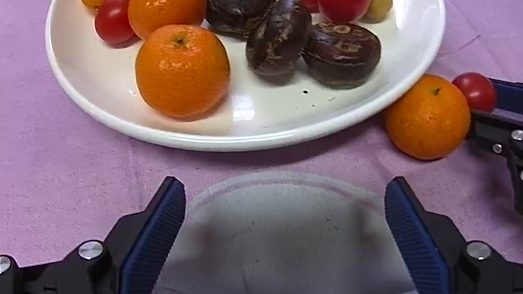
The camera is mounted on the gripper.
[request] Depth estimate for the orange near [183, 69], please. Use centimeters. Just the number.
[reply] 14.1
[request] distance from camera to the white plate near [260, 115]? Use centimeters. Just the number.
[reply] 16.6
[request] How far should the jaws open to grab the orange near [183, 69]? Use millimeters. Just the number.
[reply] 43
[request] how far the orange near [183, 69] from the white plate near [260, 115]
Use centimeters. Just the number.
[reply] 4.5
